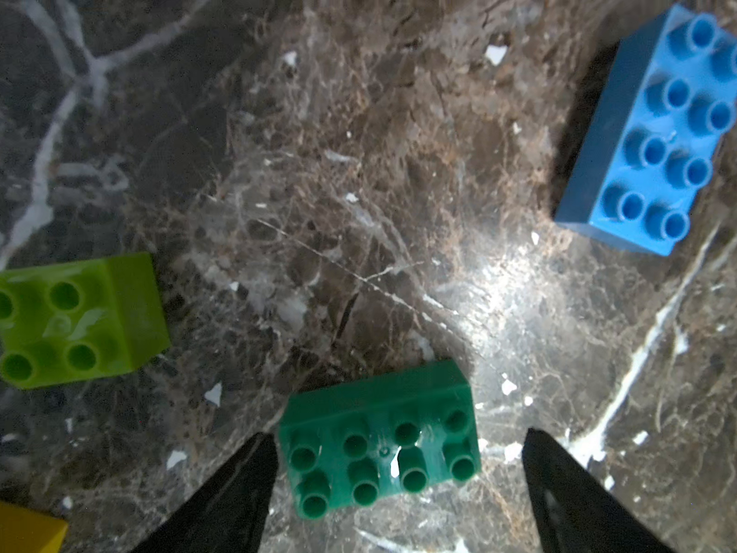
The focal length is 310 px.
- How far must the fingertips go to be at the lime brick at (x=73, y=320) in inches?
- 3.8 inches
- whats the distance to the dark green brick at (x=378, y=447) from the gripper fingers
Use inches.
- 0.4 inches
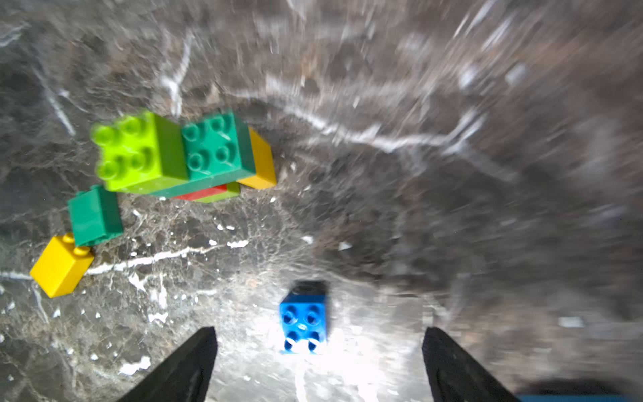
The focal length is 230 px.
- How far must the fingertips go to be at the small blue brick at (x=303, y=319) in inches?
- 2.4 inches
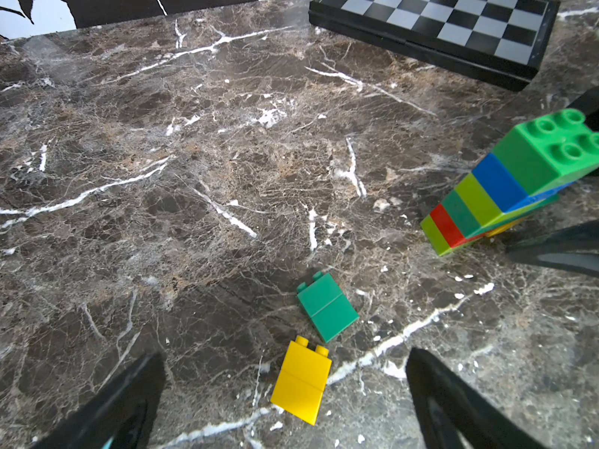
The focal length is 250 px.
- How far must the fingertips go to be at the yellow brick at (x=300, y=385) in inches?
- 3.8 inches
